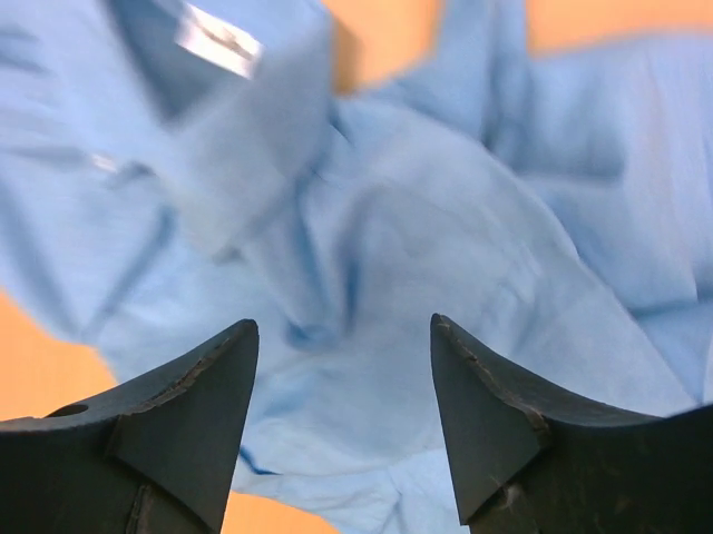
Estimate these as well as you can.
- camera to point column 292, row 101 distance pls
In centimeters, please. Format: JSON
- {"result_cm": 19.0}
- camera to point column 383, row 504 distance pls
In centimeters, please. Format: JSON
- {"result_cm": 27.5}
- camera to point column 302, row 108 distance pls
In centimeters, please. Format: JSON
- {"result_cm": 19.3}
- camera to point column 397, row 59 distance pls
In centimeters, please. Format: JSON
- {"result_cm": 21.3}
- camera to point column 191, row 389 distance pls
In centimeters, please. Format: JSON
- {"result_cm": 8.9}
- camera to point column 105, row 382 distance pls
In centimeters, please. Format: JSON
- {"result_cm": 28.7}
